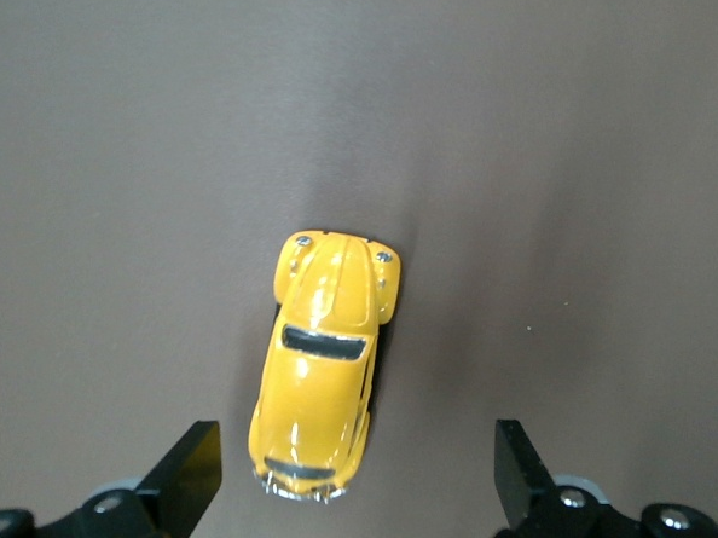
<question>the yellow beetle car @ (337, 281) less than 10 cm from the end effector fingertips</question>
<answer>Yes.</answer>
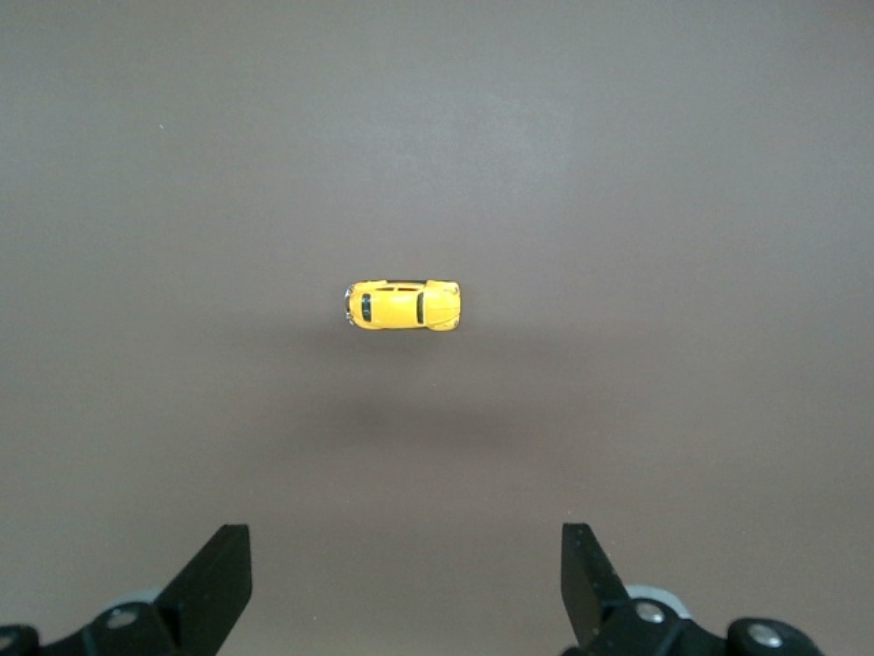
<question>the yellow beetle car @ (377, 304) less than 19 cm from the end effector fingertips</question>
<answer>No.</answer>
